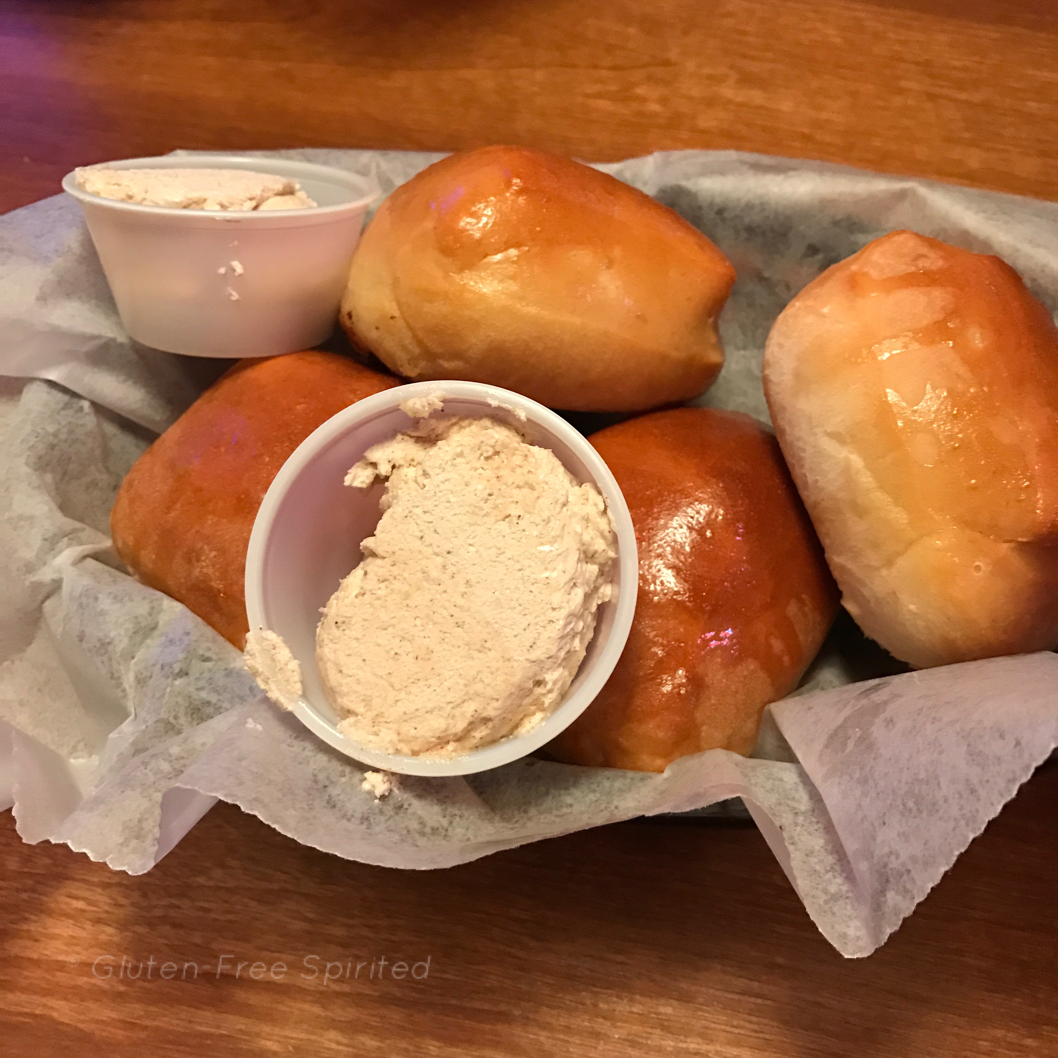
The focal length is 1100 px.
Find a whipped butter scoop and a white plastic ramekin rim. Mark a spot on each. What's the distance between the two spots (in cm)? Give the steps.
Whipped butter scoop: pixel (462, 591), depth ≈ 18.4 cm
White plastic ramekin rim: pixel (231, 162), depth ≈ 23.2 cm
Difference in the image plane ≈ 10.2 cm
Depth difference = 23.2 − 18.4 = 4.8 cm
Total distance = √(difference in the image plane² + depth difference²) = √(10.2² + 4.8²) = 11.3 cm
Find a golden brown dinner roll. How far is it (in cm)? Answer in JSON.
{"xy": [537, 283], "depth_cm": 20.2}
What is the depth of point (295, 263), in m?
0.216
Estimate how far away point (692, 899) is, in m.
0.206
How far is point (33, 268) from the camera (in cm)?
22.6
